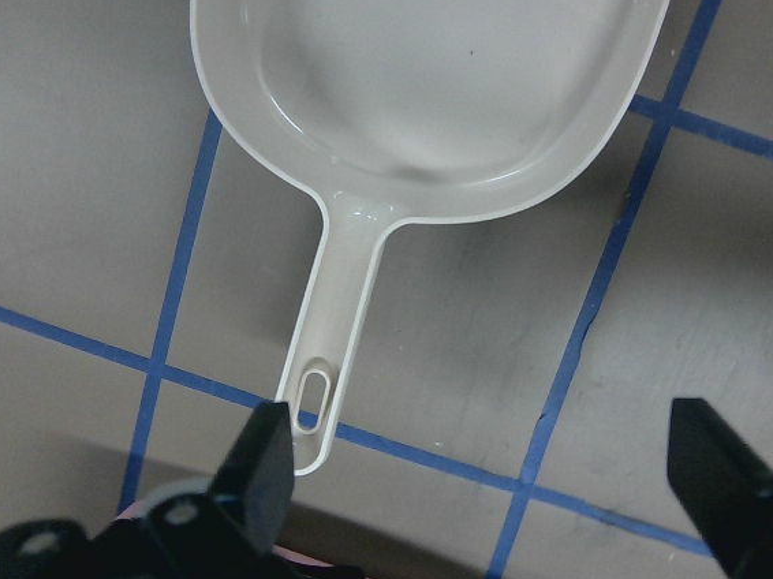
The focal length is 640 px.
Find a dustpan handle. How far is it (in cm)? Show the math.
Pixel: (331, 320)
Opposite edges: (295, 329), (355, 346)
Span in pixels = √((355 − 295)² + (346 − 329)²) = 62 px
Actual span ≈ 3.0 cm
Depth = focal length × actual span ÷ span in pixels = 640 × 3.0 ÷ 62 = 31.0 cm
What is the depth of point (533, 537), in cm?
40.1
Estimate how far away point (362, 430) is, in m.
0.40
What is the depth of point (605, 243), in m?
0.37
